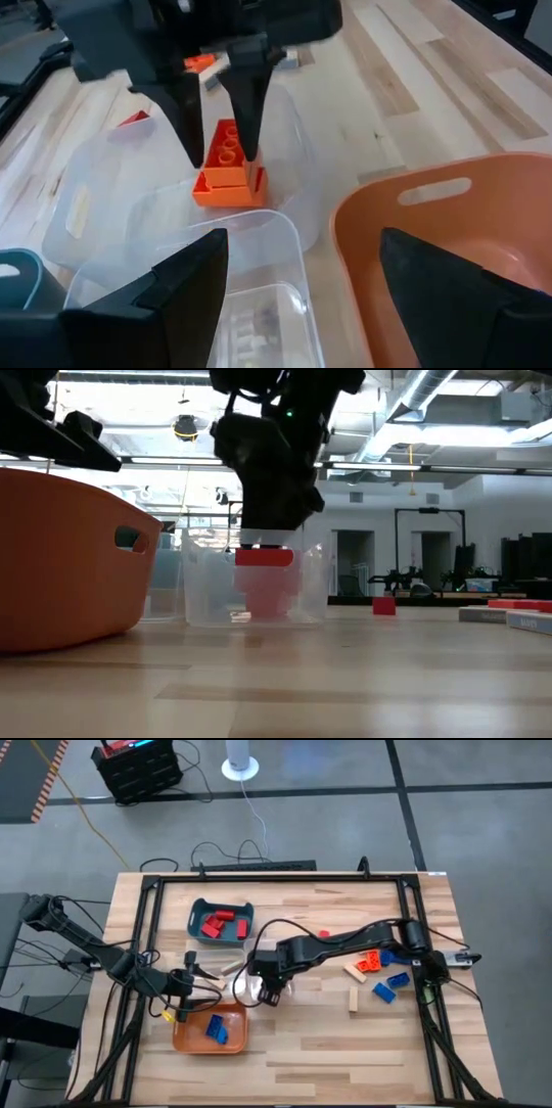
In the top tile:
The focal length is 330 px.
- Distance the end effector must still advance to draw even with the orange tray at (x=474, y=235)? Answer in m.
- 0.112 m in the pointing direction.
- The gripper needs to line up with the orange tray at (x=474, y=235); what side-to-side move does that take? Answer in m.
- My estimate is 0.133 m right.
